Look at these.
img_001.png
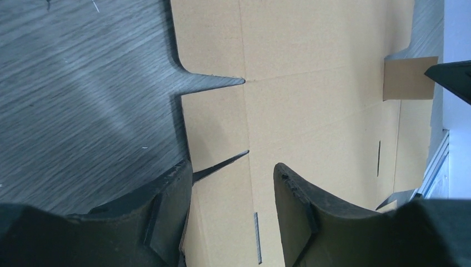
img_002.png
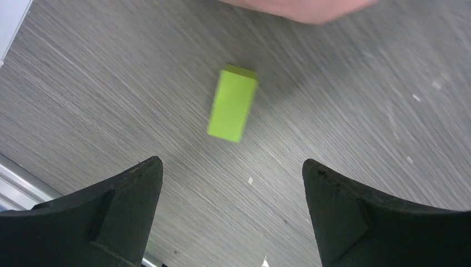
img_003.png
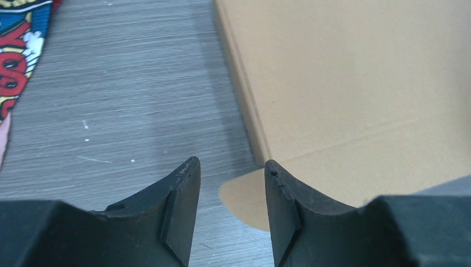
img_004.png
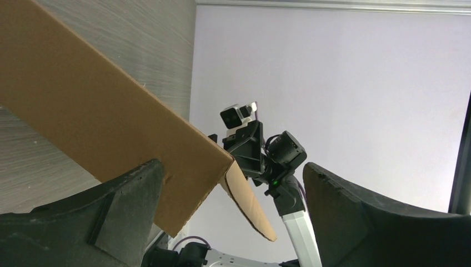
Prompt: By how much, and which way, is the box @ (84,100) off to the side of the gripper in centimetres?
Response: 8.8 to the left

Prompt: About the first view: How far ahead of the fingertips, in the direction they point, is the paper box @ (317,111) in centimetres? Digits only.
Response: 10.1

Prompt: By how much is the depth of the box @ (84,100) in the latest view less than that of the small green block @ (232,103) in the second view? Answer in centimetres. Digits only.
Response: 2.7

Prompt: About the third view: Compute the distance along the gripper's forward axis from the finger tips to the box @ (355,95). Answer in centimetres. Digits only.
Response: 8.5

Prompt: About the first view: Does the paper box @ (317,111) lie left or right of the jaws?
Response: right

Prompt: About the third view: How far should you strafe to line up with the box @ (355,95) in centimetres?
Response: 11.2 to the right

